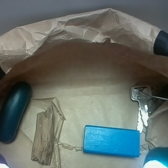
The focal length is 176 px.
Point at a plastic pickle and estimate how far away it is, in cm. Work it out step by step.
Position in the image: (13, 112)
Edges: (0, 141), (24, 82)
Apparent size = √((24 - 0)² + (141 - 82)²) = 64 px
True size ≈ 7.5 cm
Distance from the camera = focal length · true size / apparent size = 176 · 7.5 / 64 = 20.6 cm
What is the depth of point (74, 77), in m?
0.221
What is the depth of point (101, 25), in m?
0.147
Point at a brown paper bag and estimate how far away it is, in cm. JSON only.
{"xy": [85, 31], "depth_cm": 14.7}
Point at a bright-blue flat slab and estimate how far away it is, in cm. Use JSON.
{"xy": [111, 140], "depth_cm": 19.4}
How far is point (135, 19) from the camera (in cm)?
13.1
